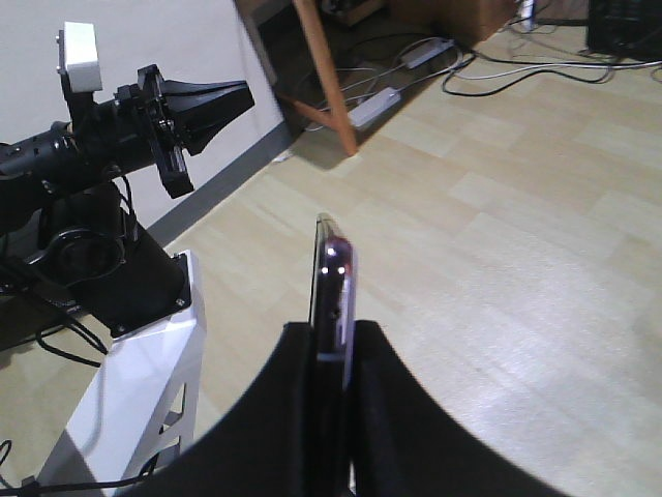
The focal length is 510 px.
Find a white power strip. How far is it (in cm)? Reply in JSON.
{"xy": [430, 49], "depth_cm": 205.1}
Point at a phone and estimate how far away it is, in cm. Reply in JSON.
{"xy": [334, 266], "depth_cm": 10.3}
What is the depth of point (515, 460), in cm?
104.6
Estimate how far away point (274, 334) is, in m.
1.40
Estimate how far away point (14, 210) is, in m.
0.42
